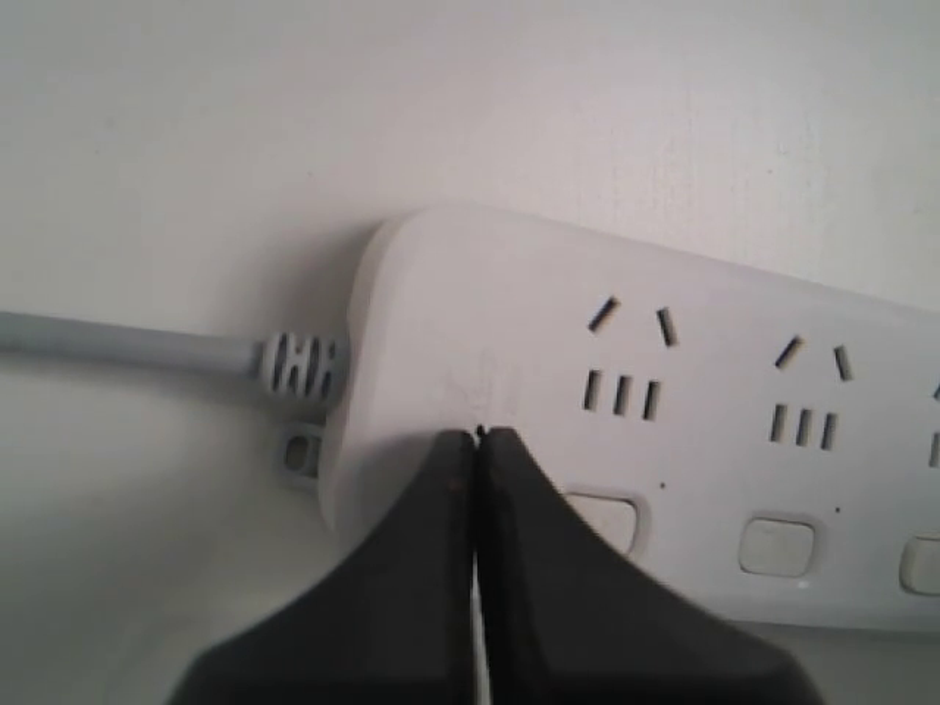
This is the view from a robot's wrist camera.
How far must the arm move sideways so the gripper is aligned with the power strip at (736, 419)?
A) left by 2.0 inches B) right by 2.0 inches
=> B)
